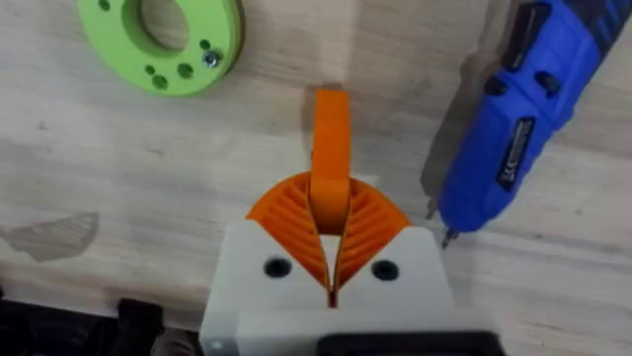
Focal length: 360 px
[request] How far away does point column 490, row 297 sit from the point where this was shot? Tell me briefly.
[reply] I'd say 354 millimetres.
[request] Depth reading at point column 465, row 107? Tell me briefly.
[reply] It's about 248 millimetres away.
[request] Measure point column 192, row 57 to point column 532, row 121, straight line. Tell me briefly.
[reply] Best guess: 202 millimetres.
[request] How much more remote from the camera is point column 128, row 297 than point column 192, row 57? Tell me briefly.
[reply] The gap is 169 millimetres.
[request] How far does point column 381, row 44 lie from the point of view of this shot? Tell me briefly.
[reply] Depth: 228 millimetres.
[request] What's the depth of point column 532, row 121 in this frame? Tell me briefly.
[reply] Its depth is about 204 millimetres.
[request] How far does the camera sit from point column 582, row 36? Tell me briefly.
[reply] Roughly 184 millimetres.
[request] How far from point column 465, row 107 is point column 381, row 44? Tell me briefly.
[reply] roughly 74 millimetres
